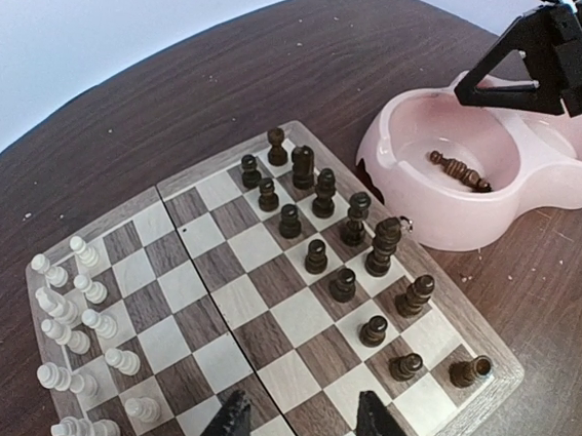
### distance from camera to the board @ <266, 330>?
[A] 20.8 cm [B] 10.9 cm
A

### distance from camera to pixel <509, 50>?
[A] 8.1 cm [B] 3.8 cm [C] 17.5 cm [D] 1.7 cm
C

### distance from camera to pixel <22, 331>?
[A] 23.2 cm [B] 47.5 cm
A

### distance from camera to pixel <377, 27>?
[A] 48.4 cm [B] 27.0 cm
A

### distance from camera to pixel <198, 20>?
[A] 13.3 cm [B] 51.0 cm [C] 32.5 cm [D] 20.8 cm
B

### distance from camera to pixel <427, 319>?
[A] 36.5 cm [B] 113.9 cm [C] 20.7 cm [D] 64.5 cm
C

### Please estimate how far pixel <451, 237> lies from the board @ <266, 330>.
[A] 33.2 cm [B] 7.4 cm [C] 15.6 cm
C

